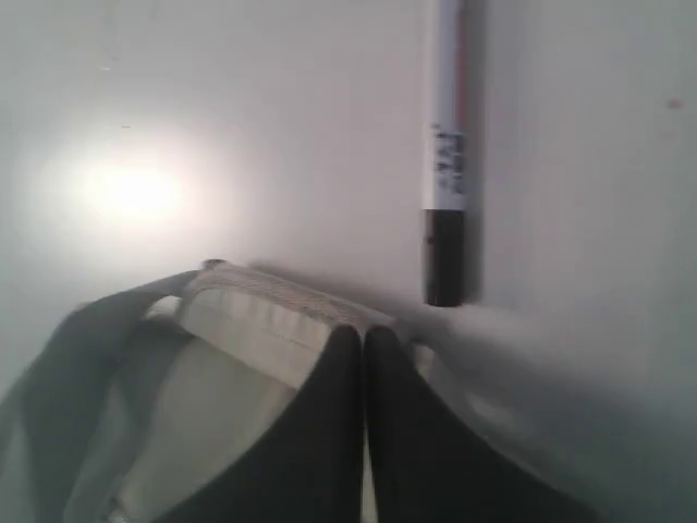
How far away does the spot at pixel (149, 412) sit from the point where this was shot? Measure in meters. Roughly 0.251 meters.
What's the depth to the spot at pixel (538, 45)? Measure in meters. Roughly 0.177 meters from the viewpoint.
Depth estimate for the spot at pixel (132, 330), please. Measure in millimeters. Around 275 millimeters.
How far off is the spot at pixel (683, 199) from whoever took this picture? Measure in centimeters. 14.7 centimeters from the camera.
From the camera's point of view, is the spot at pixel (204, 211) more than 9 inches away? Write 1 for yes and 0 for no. 1
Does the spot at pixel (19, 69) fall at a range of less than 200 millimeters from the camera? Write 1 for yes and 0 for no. 0
